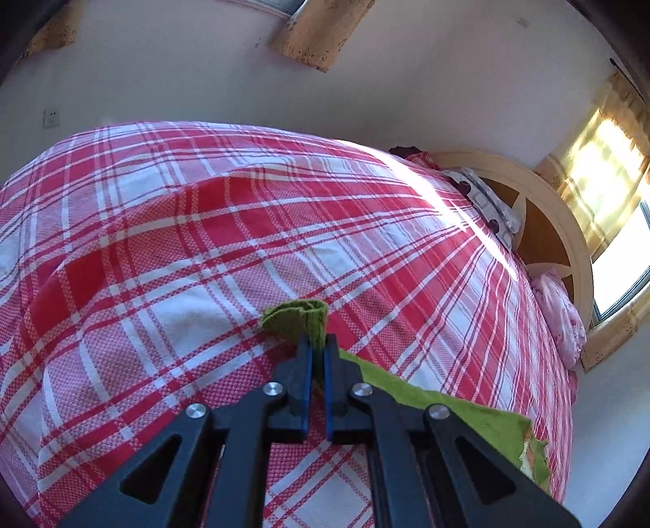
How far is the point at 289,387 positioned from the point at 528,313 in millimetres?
994

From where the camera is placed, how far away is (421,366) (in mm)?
231

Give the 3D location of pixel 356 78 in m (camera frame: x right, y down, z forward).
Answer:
(0.225, -1.146, 1.080)

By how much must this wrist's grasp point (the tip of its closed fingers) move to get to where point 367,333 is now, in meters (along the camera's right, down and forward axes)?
(0.045, 0.016, 0.087)

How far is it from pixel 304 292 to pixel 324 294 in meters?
0.021

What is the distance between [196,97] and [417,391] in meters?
1.202

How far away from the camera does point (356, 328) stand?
21.6cm

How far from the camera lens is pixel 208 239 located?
0.183 meters

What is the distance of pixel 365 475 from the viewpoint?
0.134 m

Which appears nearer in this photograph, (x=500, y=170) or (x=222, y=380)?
(x=222, y=380)

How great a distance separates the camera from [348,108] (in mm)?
1275

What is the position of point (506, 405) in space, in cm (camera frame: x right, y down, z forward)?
(30.1, 20.2, 27.0)

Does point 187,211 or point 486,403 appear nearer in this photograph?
point 187,211

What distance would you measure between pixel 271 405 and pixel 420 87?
213.4cm

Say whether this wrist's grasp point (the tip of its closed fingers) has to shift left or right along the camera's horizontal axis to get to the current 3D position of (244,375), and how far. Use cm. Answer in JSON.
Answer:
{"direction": "left", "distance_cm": 4.5}

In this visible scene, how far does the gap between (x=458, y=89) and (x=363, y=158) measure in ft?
5.116

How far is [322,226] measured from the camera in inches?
10.73

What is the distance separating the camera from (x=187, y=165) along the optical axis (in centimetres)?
21.2

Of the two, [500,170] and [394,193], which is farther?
[500,170]

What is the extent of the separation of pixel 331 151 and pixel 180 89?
2.676ft

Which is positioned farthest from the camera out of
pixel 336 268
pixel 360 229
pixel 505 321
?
pixel 505 321

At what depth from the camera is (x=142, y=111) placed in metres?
0.648

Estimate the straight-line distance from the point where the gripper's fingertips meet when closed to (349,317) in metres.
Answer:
0.093

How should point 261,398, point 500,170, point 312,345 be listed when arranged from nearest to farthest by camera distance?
1. point 261,398
2. point 312,345
3. point 500,170

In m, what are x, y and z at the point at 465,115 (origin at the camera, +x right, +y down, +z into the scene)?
(1.047, -1.140, 1.241)

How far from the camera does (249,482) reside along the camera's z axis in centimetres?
4.0

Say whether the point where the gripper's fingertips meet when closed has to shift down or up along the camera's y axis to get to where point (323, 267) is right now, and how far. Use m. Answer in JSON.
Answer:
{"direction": "up", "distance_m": 0.045}
